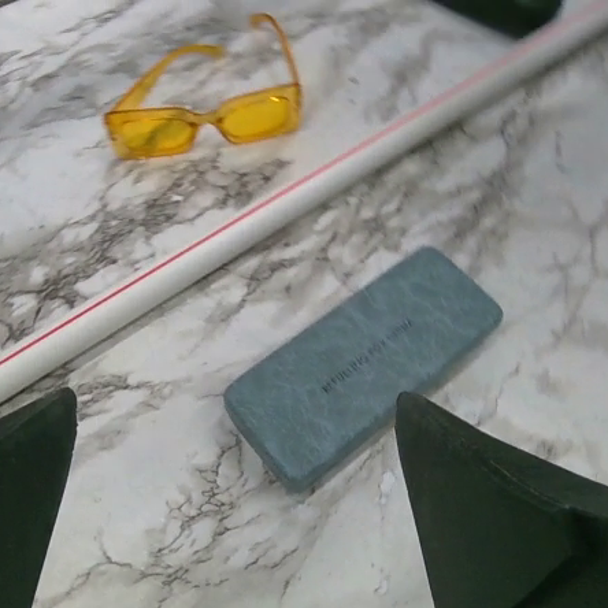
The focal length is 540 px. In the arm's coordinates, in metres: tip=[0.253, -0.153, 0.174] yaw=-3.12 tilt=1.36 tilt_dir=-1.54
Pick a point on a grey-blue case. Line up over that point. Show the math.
Grey-blue case: pixel (364, 359)
Where the gripper would land: (265, 510)
Gap right in the image ≈ 0.057 m
Gap up in the image ≈ 0.074 m
Image right, in the arm's axes = (cos(yaw), sin(yaw)) = (cos(-3.12), sin(-3.12)) = (-1.000, -0.022)
Image up, in the arm's axes = (-sin(yaw), cos(yaw)) = (0.022, -1.000)
Move = gap right × image right + gap up × image up = 0.057 × (-1.000, -0.022) + 0.074 × (0.022, -1.000) = (-0.055, -0.075) m
Goal = tip + move = (0.253, -0.153) + (-0.055, -0.075) = (0.198, -0.228) m
Distance to move = √((-0.055)² + (-0.075)²) = 0.093 m
Already lined up (within 0.02 m)? 0.093 ≥ 0.02, so no
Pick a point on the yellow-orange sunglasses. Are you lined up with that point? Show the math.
Yellow-orange sunglasses: pixel (208, 115)
Where the gripper would land: (265, 510)
Gap right in the image ≈ -0.037 m
Gap up in the image ≈ 0.270 m
Image right, in the arm's axes = (cos(yaw), sin(yaw)) = (cos(-3.12), sin(-3.12)) = (-1.000, -0.022)
Image up, in the arm's axes = (-sin(yaw), cos(yaw)) = (0.022, -1.000)
Move = gap right × image right + gap up × image up = -0.037 × (-1.000, -0.022) + 0.270 × (0.022, -1.000) = (0.043, -0.269) m
Goal = tip + move = (0.253, -0.153) + (0.043, -0.269) = (0.296, -0.422) m
Distance to move = √(0.043² + (-0.269)²) = 0.272 m
Lined up (within 0.02 m)? 0.272 ≥ 0.02, so no
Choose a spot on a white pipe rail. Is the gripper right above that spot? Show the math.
White pipe rail: pixel (229, 238)
Where the gripper would land: (265, 510)
Gap right in the image ≈ -0.020 m
Gap up in the image ≈ 0.164 m
Image right, in the arm's axes = (cos(yaw), sin(yaw)) = (cos(-3.12), sin(-3.12)) = (-1.000, -0.022)
Image up, in the arm's axes = (-sin(yaw), cos(yaw)) = (0.022, -1.000)
Move = gap right × image right + gap up × image up = -0.020 × (-1.000, -0.022) + 0.164 × (0.022, -1.000) = (0.024, -0.164) m
Goal = tip + move = (0.253, -0.153) + (0.024, -0.164) = (0.277, -0.317) m
Distance to move = √(0.024² + (-0.164)²) = 0.166 m
Lined up (within 0.02 m)? 0.166 ≥ 0.02, so no
